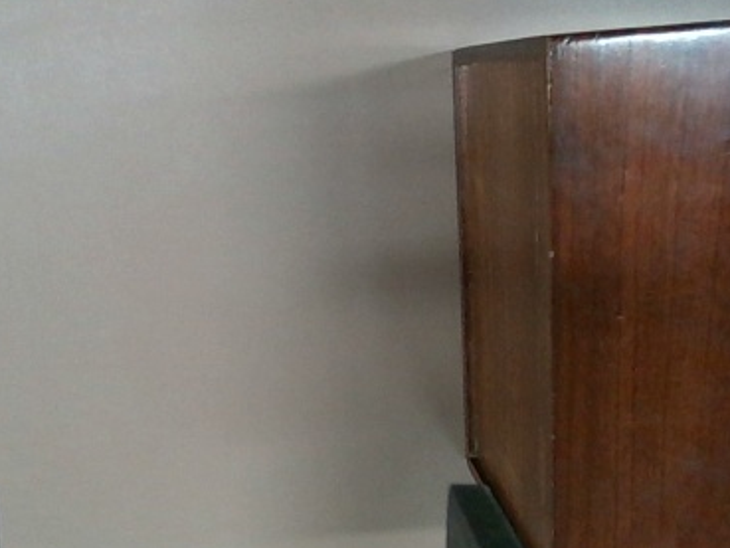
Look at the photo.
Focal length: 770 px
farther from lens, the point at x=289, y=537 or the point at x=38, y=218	the point at x=289, y=537
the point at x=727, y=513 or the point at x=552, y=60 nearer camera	the point at x=552, y=60
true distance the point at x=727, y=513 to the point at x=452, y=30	0.374 metres
